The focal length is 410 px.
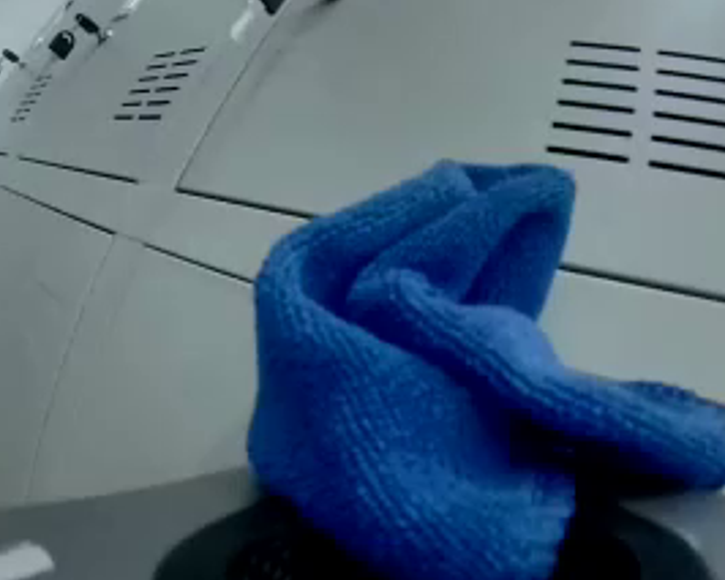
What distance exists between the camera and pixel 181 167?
221mm

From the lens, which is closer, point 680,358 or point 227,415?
point 680,358

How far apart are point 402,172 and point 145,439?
0.519 feet

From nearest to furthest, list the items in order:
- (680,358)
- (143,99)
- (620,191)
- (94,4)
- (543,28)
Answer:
(680,358) < (620,191) < (543,28) < (143,99) < (94,4)

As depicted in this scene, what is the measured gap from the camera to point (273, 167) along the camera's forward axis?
0.624 ft

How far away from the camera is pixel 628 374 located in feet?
0.350

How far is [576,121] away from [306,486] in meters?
0.149

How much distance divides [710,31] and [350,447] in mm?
212

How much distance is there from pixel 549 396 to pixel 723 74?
161 millimetres

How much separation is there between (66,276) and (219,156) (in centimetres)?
12.7

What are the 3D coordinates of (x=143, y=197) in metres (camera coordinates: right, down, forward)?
(-0.127, -0.050, 0.227)

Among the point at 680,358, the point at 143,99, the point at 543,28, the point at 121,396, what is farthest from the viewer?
the point at 143,99

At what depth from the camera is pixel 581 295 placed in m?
0.119

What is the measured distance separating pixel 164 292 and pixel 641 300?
19.9 centimetres

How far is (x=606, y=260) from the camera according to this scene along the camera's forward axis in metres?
0.118

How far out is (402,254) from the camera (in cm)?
8.7

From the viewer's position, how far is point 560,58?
146mm

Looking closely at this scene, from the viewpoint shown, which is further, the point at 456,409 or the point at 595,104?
the point at 595,104

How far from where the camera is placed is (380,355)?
7.2 centimetres

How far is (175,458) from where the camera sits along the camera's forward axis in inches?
6.48

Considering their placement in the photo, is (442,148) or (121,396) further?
(121,396)

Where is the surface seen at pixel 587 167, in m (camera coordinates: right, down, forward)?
(0.080, -0.043, 0.129)

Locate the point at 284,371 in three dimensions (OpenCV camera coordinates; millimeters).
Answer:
(-14, 15, 76)
